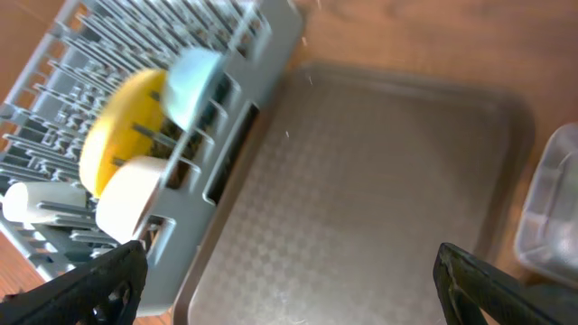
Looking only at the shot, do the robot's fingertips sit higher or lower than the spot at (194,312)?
In the shot, the robot's fingertips appear higher than the spot at (194,312).

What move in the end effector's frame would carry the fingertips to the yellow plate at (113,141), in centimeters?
In the end effector's own frame, reaching the yellow plate at (113,141) takes a move of 20.2 centimeters to the left, 4.7 centimeters down and 24.2 centimeters forward.

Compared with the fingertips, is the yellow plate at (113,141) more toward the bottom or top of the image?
The yellow plate at (113,141) is nearer the top of the image than the fingertips.

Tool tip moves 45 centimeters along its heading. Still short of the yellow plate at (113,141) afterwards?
no

